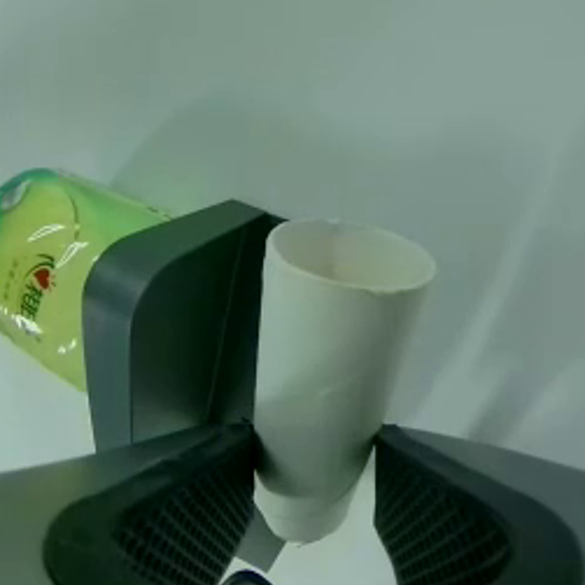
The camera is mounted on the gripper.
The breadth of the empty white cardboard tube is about 1 inch.
